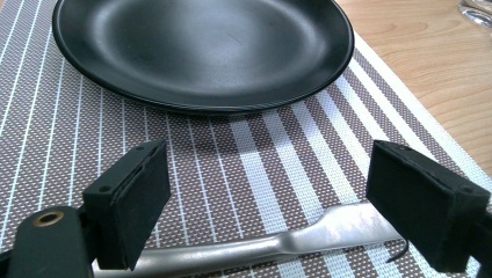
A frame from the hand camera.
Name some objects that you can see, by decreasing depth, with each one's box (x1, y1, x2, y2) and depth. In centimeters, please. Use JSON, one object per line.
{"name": "black plate", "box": [53, 0, 354, 114], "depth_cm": 18.3}
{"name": "striped placemat", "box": [0, 0, 492, 277], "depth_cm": 14.5}
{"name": "silver metal knife", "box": [93, 203, 401, 278], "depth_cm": 12.5}

